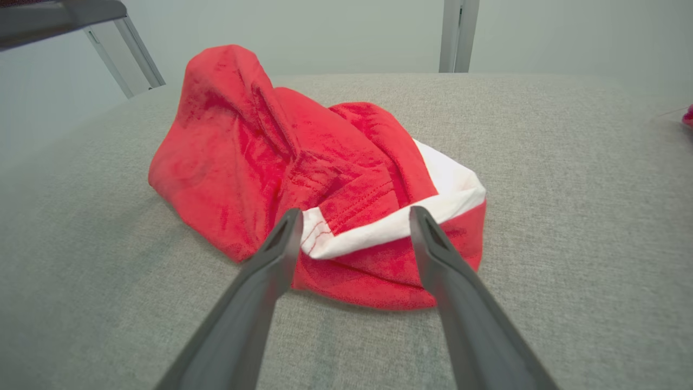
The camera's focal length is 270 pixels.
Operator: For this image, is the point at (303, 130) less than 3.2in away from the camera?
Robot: nope
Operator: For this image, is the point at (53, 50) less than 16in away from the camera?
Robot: nope
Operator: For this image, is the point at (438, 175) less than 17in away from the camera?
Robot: yep
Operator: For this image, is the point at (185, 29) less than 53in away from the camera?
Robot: yep
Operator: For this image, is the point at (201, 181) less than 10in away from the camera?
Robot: yep
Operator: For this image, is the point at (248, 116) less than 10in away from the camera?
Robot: yep
